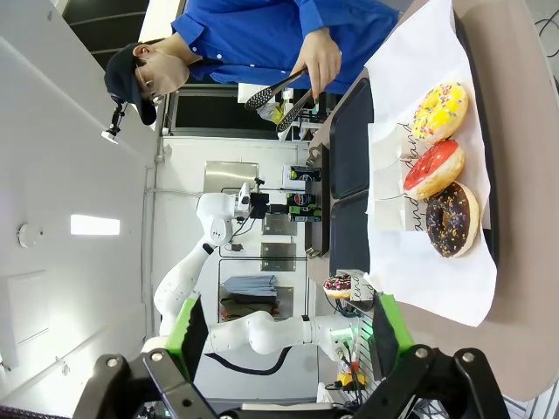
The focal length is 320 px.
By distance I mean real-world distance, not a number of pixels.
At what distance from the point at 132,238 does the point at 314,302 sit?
2.439m

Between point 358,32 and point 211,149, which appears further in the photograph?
point 211,149

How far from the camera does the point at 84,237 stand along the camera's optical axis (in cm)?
248.7

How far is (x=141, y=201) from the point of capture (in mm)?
3705

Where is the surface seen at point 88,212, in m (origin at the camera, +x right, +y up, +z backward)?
(-1.775, 0.029, -2.566)

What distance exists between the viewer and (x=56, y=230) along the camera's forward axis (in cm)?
208.0

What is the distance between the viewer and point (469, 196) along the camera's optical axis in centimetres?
31.3

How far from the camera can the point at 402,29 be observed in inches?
17.15

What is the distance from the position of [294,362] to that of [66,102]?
147.77 inches

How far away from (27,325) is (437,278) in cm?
243.9

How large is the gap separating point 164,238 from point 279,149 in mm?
1993

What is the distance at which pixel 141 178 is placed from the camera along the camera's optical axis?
12.171ft

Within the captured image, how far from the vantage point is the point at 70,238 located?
7.429 ft

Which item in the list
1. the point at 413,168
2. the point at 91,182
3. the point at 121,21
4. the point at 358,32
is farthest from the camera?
the point at 121,21

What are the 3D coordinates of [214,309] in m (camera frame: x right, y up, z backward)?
(-0.848, -1.211, -3.906)

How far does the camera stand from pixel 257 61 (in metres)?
0.740

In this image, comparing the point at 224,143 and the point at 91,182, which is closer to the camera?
the point at 91,182

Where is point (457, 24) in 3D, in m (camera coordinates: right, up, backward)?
(0.247, 0.266, -0.334)

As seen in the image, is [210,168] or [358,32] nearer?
[358,32]

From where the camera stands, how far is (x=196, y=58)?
0.750 meters

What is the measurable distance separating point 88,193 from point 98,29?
2220mm

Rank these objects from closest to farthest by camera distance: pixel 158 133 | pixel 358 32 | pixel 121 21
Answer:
pixel 358 32 → pixel 121 21 → pixel 158 133

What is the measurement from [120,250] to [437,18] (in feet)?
11.482
